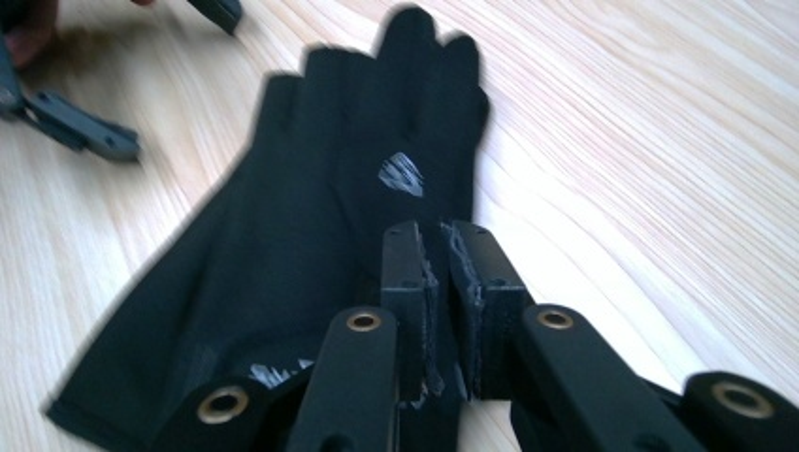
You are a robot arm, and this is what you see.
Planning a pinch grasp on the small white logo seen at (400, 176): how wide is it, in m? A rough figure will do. It measures about 0.02 meters.
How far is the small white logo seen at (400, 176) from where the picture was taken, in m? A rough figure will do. About 0.17 meters from the camera.
